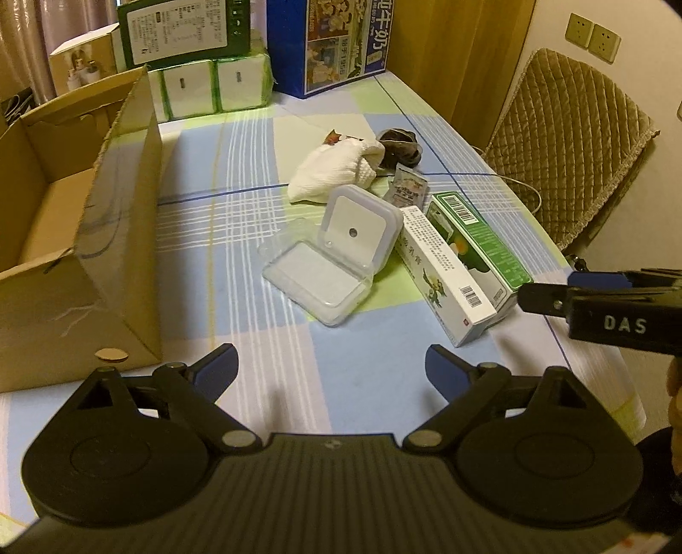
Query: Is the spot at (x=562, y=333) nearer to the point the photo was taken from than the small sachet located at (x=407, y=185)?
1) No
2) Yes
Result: 2
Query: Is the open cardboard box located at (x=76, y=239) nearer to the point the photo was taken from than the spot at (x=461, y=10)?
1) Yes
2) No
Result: 1
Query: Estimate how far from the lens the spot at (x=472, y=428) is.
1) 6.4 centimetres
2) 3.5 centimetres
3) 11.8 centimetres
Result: 1
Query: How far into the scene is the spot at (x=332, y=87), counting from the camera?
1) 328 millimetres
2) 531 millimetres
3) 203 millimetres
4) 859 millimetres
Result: 2
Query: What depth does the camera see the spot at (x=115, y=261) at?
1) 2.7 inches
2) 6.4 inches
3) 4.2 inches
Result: 2
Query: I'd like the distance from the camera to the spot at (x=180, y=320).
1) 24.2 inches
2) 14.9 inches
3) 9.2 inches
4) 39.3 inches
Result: 3
